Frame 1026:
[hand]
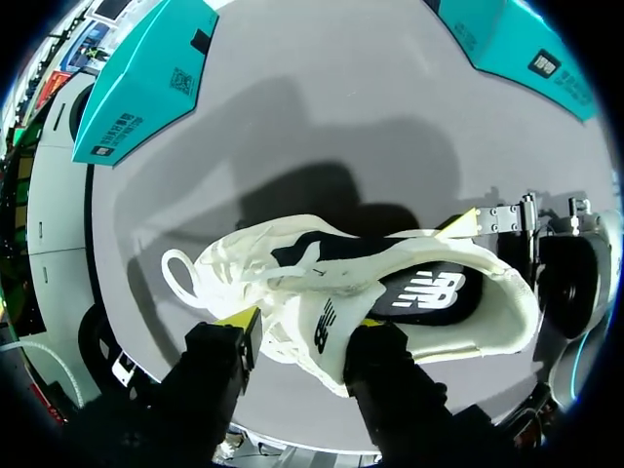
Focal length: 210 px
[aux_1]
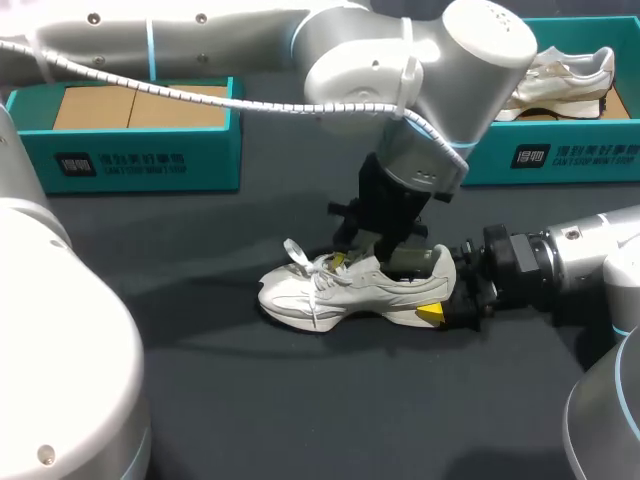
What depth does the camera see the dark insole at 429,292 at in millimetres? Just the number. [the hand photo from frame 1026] 134
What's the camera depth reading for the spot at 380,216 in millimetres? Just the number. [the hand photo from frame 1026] 183
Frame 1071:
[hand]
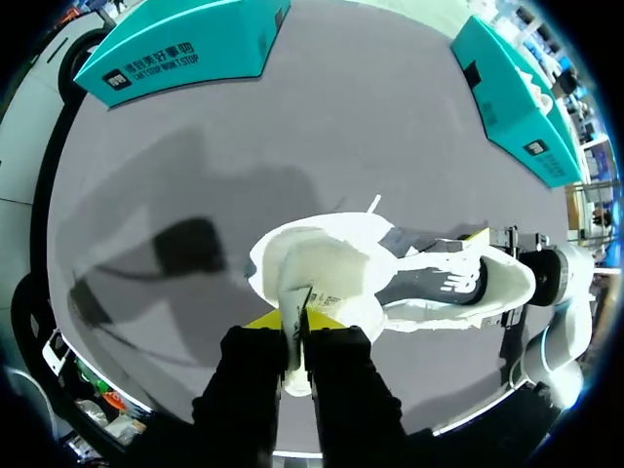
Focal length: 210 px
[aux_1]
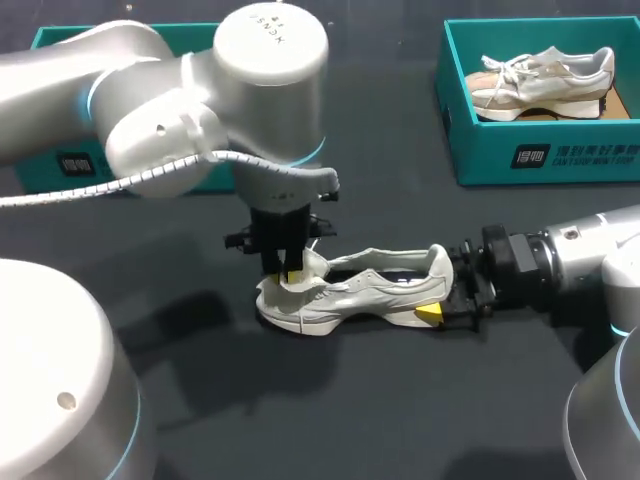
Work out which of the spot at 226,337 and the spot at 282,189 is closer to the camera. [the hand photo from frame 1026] spot at 226,337
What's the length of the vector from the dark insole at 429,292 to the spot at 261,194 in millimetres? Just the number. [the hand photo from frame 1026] 188
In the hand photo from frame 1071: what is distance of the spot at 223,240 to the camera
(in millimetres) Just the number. 224
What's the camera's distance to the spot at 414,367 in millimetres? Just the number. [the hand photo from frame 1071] 217
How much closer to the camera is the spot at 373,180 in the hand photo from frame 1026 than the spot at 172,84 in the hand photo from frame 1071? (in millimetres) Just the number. 40
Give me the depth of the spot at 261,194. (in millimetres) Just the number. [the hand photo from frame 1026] 218
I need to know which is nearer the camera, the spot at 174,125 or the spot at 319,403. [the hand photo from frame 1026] spot at 319,403
